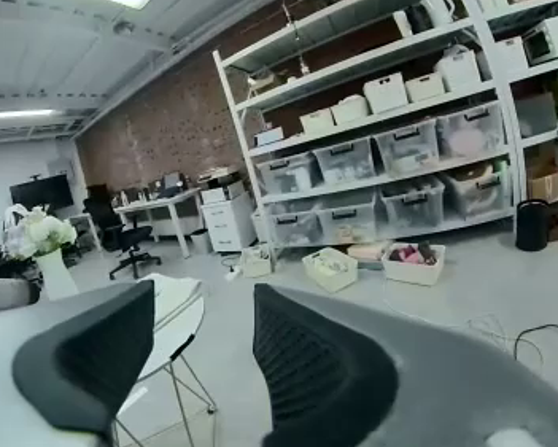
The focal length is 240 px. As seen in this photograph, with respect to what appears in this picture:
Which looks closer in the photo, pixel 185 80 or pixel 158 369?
pixel 158 369

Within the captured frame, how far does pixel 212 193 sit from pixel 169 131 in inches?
54.04

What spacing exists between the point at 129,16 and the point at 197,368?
3.22 m

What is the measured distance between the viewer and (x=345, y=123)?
1.73m

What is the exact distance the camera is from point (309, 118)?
181.5 centimetres

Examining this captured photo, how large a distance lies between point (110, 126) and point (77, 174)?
5.232ft

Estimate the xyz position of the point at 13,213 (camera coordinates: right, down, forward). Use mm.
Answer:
(-3373, 93, 1948)

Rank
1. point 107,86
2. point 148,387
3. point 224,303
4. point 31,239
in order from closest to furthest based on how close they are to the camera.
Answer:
point 31,239
point 148,387
point 224,303
point 107,86

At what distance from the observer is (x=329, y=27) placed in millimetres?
1652

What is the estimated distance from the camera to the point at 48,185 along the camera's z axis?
334.5 cm

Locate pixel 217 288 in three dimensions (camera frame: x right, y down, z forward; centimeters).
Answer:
(-50.0, 56.6, 202.8)

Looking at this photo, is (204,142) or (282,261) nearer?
(282,261)

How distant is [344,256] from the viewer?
5.931 feet

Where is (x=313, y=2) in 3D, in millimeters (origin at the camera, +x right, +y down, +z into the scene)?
(507, -2086, 1826)

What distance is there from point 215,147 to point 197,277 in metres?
1.59

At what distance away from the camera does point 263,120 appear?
243.7cm

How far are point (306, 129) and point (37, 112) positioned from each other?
146.12 inches

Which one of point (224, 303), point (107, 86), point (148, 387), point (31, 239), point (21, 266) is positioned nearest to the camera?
point (31, 239)

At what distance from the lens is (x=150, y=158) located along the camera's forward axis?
10.806 feet

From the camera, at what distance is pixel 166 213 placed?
3.52 m

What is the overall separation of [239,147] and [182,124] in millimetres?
951

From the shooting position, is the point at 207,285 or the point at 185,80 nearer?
the point at 207,285

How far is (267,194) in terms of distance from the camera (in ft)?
6.99
